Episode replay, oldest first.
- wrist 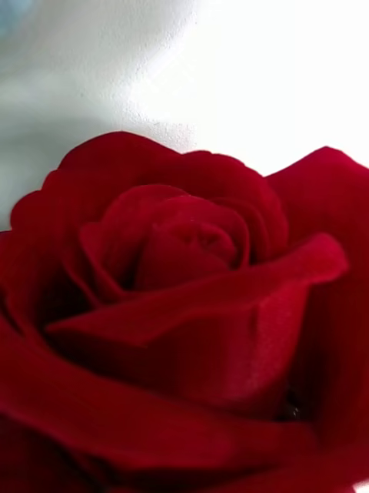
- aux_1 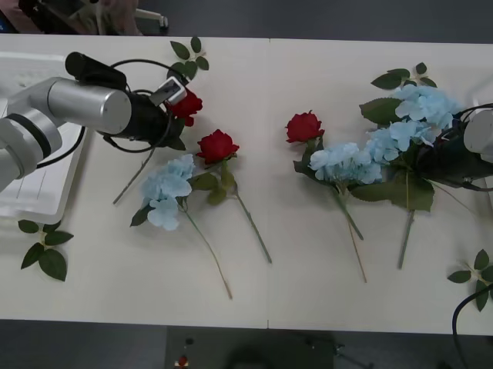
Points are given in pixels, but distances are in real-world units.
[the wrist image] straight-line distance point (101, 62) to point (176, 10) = 2.3 centimetres
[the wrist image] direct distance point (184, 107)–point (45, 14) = 4.2 centimetres
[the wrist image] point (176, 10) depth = 7.5 centimetres
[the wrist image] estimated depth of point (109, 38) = 7.7 centimetres
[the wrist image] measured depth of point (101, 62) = 7.8 centimetres
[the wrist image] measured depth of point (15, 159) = 8.5 centimetres
